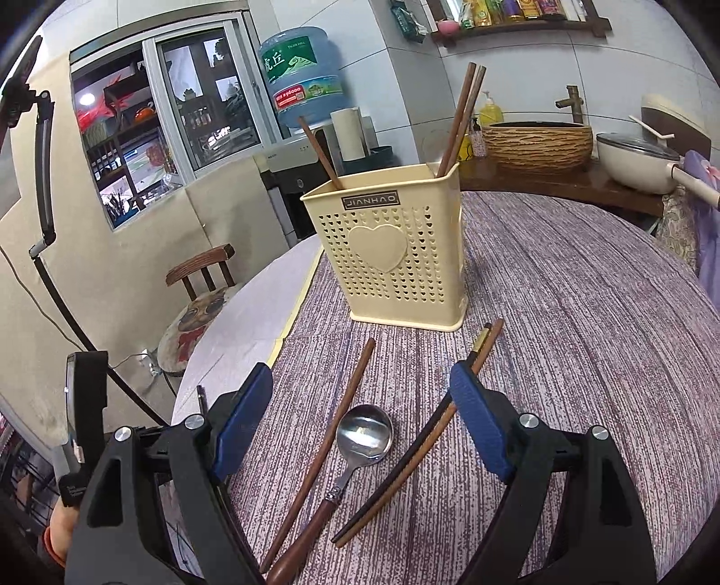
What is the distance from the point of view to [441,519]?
0.420ft

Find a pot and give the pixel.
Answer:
(639, 162)

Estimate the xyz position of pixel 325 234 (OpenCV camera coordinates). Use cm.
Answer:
(-3.4, -5.4, 26.2)

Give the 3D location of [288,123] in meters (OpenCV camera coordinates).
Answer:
(-0.260, -0.604, 0.846)

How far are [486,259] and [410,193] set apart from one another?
0.21m

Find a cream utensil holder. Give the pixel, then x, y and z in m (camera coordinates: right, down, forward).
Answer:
[387,252], at (0.025, -0.034, 0.245)

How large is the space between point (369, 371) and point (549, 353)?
0.17 metres

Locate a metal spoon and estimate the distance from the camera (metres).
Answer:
(365, 434), 0.179 metres

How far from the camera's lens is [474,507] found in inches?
5.00

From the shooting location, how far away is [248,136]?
37.11 inches

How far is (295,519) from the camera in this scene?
0.15 m

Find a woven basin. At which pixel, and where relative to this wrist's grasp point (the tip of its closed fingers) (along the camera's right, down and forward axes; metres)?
[536, 140], offset (0.460, -0.432, 0.408)

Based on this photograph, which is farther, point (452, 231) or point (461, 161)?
point (461, 161)

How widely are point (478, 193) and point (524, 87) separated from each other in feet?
2.25

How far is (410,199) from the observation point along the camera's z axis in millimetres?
202

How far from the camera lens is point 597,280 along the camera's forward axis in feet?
0.81

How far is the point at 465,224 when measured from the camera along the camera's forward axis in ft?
1.50

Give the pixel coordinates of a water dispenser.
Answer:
(306, 81)

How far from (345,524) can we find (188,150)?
1113 millimetres

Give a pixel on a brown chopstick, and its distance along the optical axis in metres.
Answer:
[325,447], 0.195 metres

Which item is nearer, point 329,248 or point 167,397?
point 329,248

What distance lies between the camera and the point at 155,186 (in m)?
2.66

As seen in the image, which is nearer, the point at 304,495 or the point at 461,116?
the point at 304,495
